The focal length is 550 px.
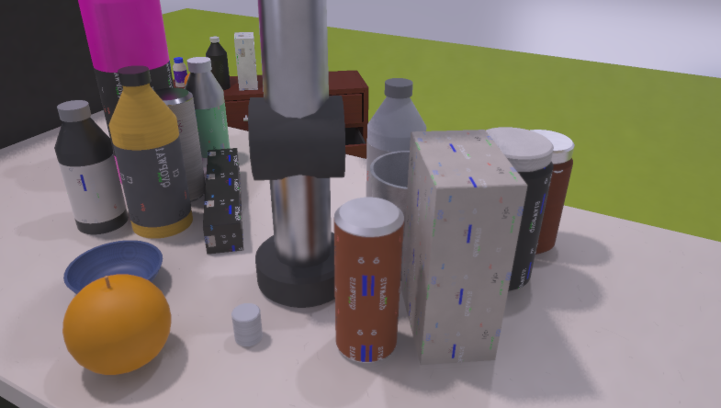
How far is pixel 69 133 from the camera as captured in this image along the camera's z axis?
572mm

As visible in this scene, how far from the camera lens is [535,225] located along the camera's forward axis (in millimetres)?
509

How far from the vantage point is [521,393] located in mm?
438

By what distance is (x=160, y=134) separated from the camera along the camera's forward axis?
56.6cm

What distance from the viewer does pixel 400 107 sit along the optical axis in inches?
23.02

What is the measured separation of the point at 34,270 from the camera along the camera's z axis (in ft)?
1.86

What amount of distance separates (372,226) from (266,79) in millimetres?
153

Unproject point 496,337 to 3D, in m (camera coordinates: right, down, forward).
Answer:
(0.111, 0.109, 0.454)

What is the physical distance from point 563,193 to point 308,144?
0.914ft

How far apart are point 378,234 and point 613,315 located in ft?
0.88

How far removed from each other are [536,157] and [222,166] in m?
0.40

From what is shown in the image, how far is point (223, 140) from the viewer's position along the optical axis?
0.77 metres

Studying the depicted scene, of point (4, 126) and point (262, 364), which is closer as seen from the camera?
point (262, 364)

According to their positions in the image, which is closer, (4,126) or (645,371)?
(645,371)

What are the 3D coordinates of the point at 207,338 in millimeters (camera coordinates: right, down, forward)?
(-135, 118, 485)

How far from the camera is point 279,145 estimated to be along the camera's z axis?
17.56 inches

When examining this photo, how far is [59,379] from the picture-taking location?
1.456ft

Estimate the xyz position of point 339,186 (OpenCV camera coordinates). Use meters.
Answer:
(-0.028, -0.024, 0.731)

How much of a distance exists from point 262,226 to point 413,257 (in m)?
0.24

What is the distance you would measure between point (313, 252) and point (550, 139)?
0.27m
